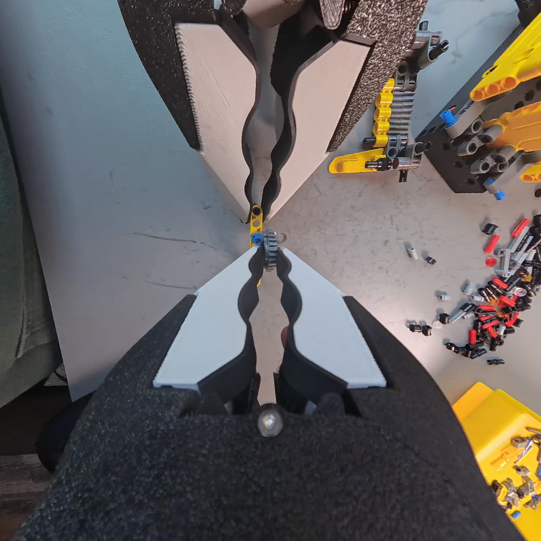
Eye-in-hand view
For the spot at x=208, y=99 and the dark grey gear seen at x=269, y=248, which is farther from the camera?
dark grey gear seen at x=269, y=248
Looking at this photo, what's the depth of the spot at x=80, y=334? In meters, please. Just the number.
0.187
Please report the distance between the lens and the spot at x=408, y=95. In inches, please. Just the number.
6.1
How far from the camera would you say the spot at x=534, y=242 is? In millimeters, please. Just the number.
199
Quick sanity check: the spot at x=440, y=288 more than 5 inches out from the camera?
yes
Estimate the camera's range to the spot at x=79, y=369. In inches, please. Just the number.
7.7
